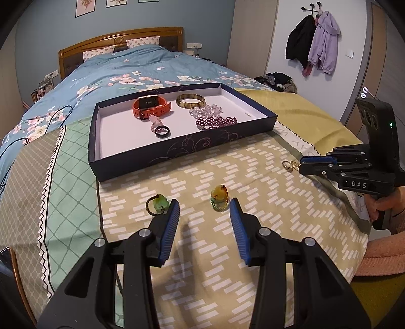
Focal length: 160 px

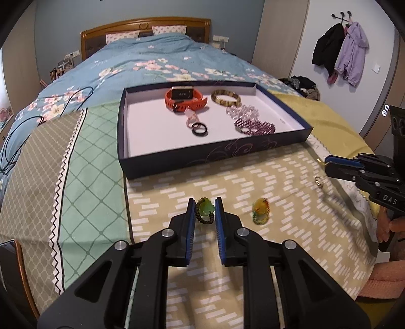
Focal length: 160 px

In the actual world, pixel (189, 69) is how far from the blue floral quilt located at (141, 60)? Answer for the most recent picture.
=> About 26.8 centimeters.
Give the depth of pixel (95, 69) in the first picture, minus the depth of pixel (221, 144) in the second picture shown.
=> 85.3 centimeters.
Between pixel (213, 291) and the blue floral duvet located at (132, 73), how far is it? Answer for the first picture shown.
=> About 97.2 centimeters.
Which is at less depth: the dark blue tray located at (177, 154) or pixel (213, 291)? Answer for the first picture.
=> Pixel (213, 291).
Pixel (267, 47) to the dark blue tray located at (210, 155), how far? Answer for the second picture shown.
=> About 259.4 centimeters.
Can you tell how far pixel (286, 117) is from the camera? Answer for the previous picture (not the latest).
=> About 33.2 centimeters.
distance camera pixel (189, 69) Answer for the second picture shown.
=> About 71.9 centimeters.
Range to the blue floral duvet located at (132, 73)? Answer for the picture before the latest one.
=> About 71.7 centimeters.
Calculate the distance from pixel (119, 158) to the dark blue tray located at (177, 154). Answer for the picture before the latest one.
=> About 7.2 centimeters.
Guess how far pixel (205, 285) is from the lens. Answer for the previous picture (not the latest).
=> About 9.5 centimeters.
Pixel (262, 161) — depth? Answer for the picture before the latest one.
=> About 20.8 centimeters.
